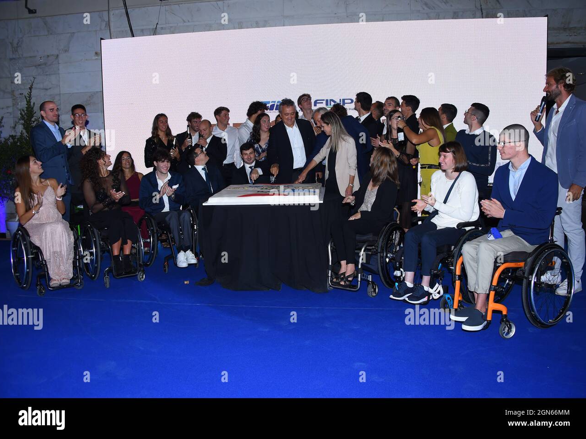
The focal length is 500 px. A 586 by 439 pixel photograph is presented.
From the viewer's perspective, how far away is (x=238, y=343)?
308 centimetres

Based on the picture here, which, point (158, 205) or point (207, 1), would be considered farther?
point (207, 1)

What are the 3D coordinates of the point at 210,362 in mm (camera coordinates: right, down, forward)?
(-465, 809, 2812)

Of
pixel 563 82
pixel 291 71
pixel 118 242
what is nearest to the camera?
pixel 563 82

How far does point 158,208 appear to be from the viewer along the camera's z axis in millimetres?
4839

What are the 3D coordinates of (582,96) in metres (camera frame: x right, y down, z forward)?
(4.93, -2.10, 8.48)

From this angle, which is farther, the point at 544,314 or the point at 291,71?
the point at 291,71

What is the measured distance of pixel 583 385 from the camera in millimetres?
2473

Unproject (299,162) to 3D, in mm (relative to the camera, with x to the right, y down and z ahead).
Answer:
(72, -597, 5234)

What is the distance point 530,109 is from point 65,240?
552 centimetres

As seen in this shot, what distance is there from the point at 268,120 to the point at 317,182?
86cm

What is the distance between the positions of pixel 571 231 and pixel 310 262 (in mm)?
1986

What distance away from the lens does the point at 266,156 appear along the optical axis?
5.28 m

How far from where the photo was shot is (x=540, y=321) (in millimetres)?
3043

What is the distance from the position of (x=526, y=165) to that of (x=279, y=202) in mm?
1789

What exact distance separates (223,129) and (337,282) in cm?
255

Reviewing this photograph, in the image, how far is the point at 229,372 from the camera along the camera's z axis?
268 centimetres

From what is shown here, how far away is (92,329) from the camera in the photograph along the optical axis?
11.1 ft

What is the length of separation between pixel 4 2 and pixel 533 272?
8.28 meters

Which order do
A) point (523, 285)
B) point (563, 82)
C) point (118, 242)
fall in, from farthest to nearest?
1. point (118, 242)
2. point (563, 82)
3. point (523, 285)

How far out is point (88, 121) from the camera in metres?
7.53

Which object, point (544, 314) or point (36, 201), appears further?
point (36, 201)

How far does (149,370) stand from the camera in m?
2.72
